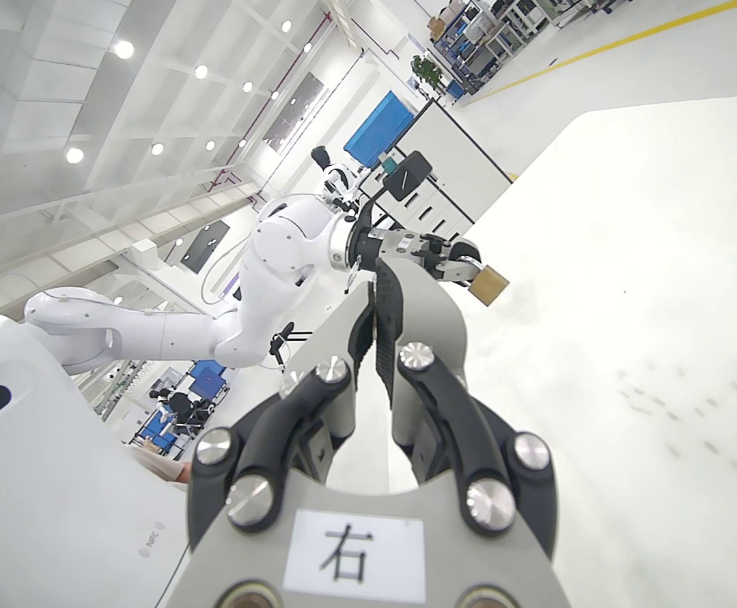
I want to know how far the point at (227, 151) is from the camera. A rough figure will do.
Answer: roughly 5.8 m
Less than 0.2 m between the lens and the padlock at (490, 286)?
Answer: no
Please compute the straight-line distance between the point at (294, 408) and the padlock at (490, 286). A rough figure will do.
Answer: roughly 0.3 m
How far into the scene is the point at (355, 88), counting from the camera? A rough figure will do.
Answer: roughly 5.5 m
Compared with the point at (472, 11), is the point at (128, 484) closer to the camera?
Answer: yes
Which is nearer in depth, the point at (527, 6) or the point at (294, 408)?
Answer: the point at (294, 408)
